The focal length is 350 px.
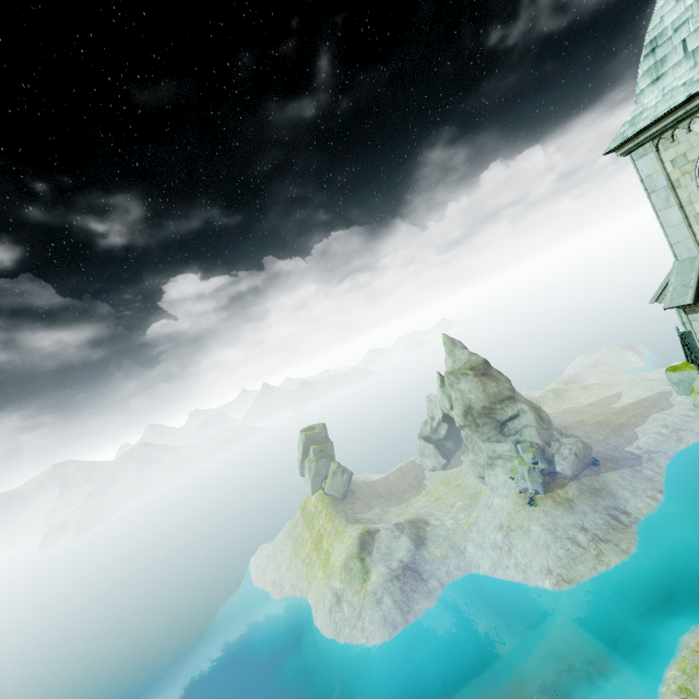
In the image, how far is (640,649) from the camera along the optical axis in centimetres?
3734

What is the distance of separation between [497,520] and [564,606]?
13.2m

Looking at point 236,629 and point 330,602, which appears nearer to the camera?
point 330,602

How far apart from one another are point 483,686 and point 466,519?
931 inches

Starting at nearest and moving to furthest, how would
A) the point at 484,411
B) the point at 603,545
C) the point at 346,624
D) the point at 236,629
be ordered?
the point at 603,545, the point at 346,624, the point at 484,411, the point at 236,629

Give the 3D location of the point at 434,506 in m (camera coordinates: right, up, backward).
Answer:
(17.48, -32.37, -72.19)

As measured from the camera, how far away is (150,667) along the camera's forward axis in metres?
77.1

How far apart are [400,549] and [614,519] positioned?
32467 mm

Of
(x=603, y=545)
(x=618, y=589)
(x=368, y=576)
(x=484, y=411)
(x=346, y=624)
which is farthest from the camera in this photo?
(x=484, y=411)

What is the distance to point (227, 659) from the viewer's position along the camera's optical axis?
216 feet

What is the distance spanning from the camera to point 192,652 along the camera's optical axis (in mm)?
71188

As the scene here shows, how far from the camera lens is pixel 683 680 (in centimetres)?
3109

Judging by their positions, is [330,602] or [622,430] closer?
[330,602]

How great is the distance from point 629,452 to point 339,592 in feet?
182

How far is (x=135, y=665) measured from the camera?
79.9 metres

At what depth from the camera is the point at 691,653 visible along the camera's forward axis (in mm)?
32750

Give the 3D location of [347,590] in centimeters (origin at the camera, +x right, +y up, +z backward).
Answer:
(-27, -3910, -5675)

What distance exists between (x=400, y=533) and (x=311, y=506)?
2334cm

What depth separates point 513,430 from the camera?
64875 mm

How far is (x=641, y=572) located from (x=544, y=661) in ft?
53.9

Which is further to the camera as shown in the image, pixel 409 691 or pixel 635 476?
pixel 635 476

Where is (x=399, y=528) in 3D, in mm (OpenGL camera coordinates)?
(9056, -32540, -63688)

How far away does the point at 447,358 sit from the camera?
71625 millimetres
